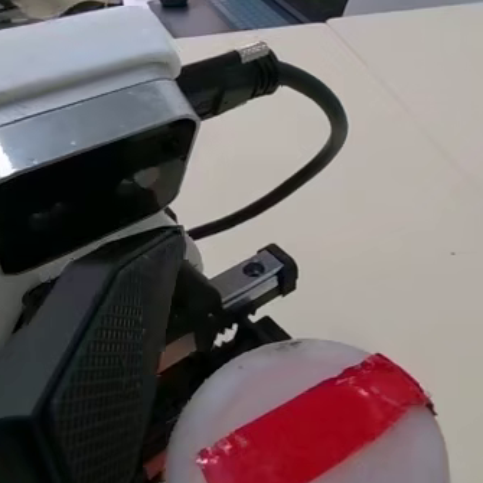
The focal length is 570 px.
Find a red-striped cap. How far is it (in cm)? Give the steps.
Position in the image: (306, 452)
Endpoints: (290, 401), (331, 469)
Size in the image = √((331 − 290)² + (469 − 401)²) = 79 px
Physical size ≈ 1.3 cm
Distance from the camera = focal length × physical size / size in the image = 570 × 1.3 / 79 = 9.4 cm
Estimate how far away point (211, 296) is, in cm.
14.0
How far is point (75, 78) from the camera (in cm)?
10.3
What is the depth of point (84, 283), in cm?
7.5
